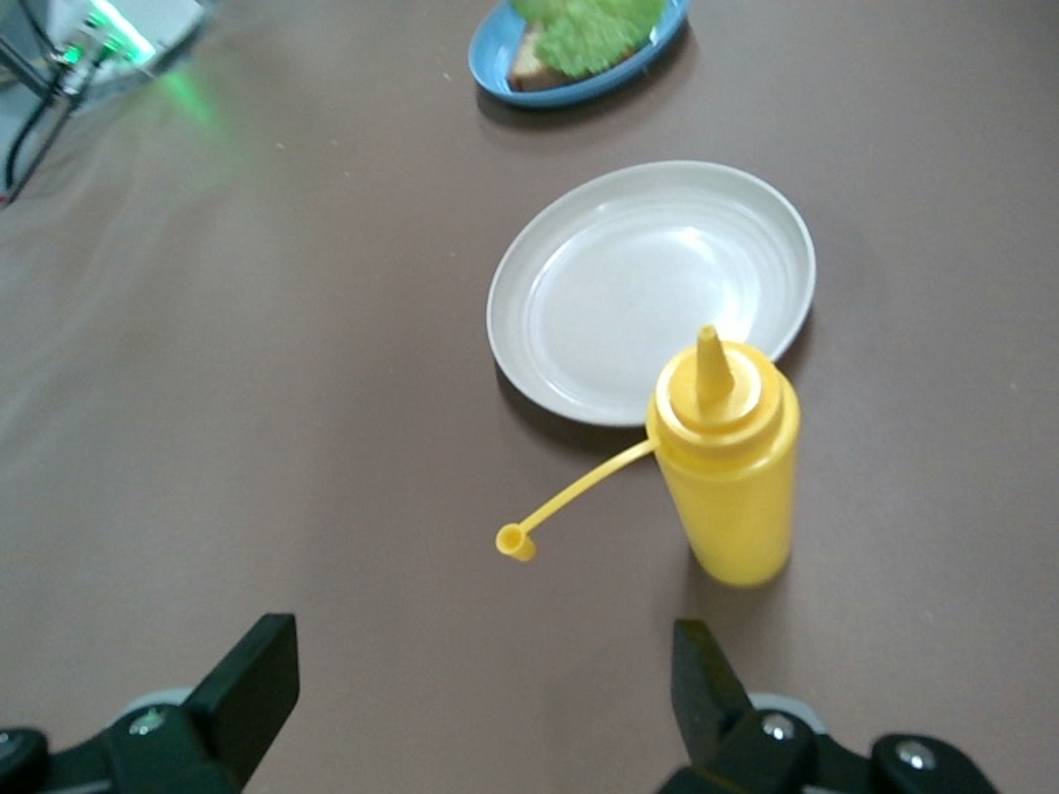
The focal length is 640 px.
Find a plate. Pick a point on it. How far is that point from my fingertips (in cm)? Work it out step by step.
Where the fingertips would meet: at (491, 633), depth: about 16.4 cm
Plate: at (656, 252), depth: about 41.8 cm
Ahead = object depth - fingertip depth = 41.8 - 16.4 = 25.4 cm
Right of the fingertips: about 9.0 cm
Down from the fingertips: about -15.6 cm
Total distance = sqrt(ahead^2 + right^2 + down^2) = sqrt(25.4^2 + 9.0^2 + (-15.6)^2) = 31.1 cm
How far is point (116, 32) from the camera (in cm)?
85.1
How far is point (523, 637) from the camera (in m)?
0.328
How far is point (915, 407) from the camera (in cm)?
32.0
